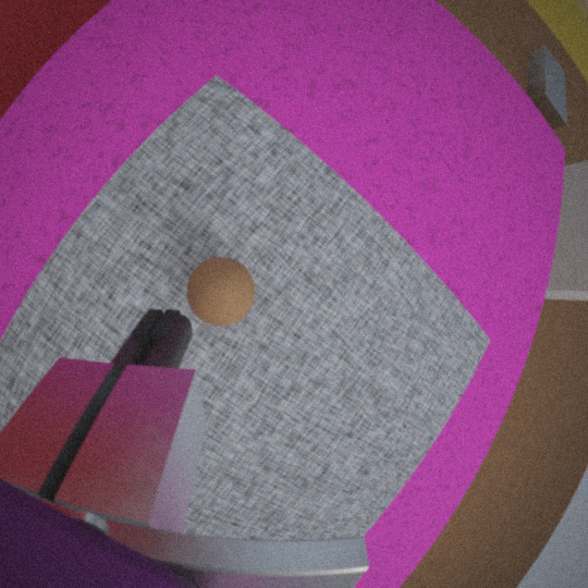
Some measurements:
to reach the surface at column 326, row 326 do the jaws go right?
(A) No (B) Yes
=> B
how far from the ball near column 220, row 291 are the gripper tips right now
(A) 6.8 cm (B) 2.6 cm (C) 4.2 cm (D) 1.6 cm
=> A
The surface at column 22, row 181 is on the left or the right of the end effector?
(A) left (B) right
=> A
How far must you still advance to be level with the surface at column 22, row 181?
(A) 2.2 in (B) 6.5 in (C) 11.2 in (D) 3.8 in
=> D
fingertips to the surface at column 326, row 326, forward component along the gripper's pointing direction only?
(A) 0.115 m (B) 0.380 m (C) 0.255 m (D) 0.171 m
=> A
